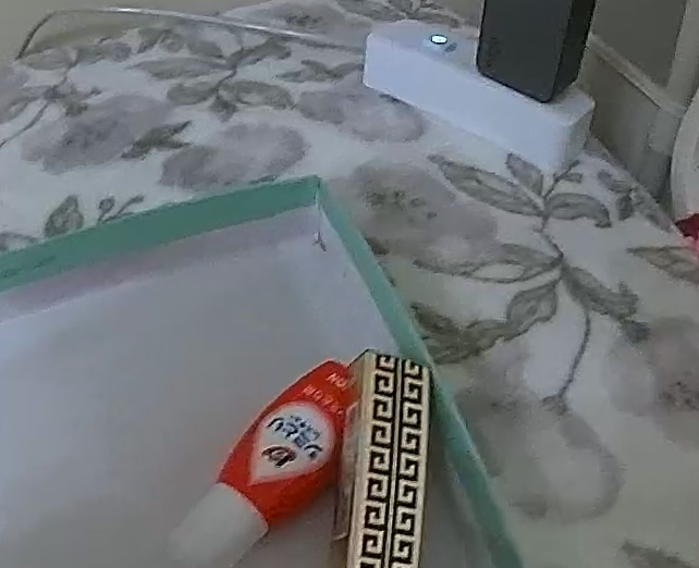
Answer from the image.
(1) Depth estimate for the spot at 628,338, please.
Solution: 25.2 centimetres
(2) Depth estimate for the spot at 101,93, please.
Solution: 35.8 centimetres
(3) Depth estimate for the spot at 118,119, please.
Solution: 33.8 centimetres
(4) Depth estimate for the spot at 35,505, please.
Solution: 18.3 centimetres
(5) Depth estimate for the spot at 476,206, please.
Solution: 29.8 centimetres
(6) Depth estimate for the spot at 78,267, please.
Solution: 23.8 centimetres
